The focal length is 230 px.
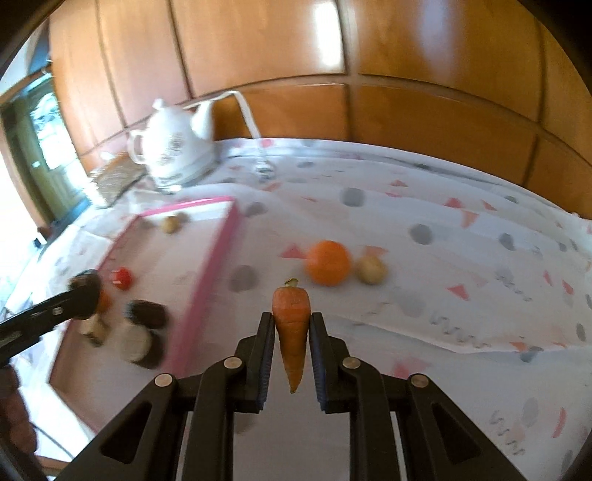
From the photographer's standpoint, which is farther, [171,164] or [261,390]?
[171,164]

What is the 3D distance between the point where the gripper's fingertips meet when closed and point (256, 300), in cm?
7.6

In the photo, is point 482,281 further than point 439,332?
Yes

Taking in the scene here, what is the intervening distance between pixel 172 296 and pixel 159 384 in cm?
17.2

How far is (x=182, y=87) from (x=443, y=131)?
1.932 feet

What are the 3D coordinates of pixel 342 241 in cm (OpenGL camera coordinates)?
(5.5, 1.8, -24.3)

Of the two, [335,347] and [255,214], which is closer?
[335,347]

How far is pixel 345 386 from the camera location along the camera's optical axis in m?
0.070

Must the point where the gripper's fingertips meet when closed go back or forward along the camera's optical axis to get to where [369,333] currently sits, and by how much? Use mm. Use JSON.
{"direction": "forward", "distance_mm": 41}

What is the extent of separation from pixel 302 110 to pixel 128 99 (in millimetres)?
601

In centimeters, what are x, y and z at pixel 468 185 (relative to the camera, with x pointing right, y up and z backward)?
(30.8, 12.7, -29.2)

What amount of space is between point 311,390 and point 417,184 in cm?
32.6

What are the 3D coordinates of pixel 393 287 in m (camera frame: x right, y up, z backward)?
(0.096, -0.027, -0.199)

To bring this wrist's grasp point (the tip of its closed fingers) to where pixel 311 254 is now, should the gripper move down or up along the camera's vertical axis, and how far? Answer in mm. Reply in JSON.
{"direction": "up", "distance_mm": 40}

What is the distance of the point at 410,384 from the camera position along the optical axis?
0.206 ft

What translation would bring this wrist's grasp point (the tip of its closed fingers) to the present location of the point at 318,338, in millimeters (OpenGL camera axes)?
(11, 2, 34)

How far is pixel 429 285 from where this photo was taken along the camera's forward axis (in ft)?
0.637

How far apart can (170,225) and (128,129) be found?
25.44 inches

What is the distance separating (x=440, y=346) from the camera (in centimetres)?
14.8

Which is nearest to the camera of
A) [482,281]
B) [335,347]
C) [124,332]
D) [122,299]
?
[335,347]

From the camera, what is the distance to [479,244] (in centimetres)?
21.4

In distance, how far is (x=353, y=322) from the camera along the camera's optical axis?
0.588 ft

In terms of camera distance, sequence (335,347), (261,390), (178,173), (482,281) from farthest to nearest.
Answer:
1. (178,173)
2. (482,281)
3. (335,347)
4. (261,390)

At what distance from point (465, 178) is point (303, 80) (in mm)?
350

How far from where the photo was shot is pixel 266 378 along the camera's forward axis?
3.08 inches

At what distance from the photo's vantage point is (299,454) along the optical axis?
0.110m

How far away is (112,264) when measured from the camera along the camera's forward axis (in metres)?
0.255
